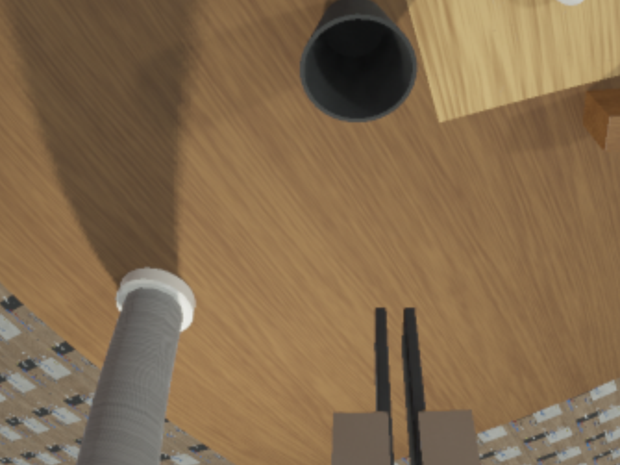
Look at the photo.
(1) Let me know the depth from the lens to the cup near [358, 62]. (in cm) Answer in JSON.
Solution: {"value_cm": 41.1}
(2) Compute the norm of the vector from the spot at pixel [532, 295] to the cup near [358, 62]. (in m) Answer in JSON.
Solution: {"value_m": 0.355}
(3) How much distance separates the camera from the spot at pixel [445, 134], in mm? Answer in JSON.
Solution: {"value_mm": 464}
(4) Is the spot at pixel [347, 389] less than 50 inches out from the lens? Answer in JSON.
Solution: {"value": true}
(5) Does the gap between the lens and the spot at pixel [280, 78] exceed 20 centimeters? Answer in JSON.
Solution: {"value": true}
